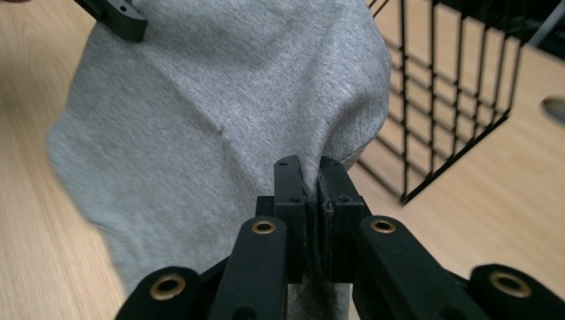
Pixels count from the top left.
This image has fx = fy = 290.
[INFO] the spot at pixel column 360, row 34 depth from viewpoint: 123 millimetres
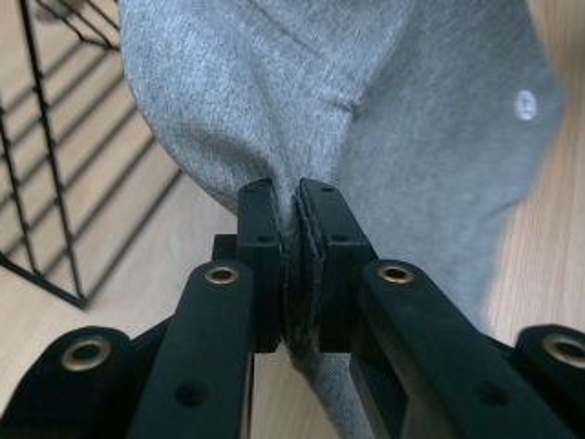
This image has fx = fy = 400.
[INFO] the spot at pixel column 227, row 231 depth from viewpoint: 227 millimetres
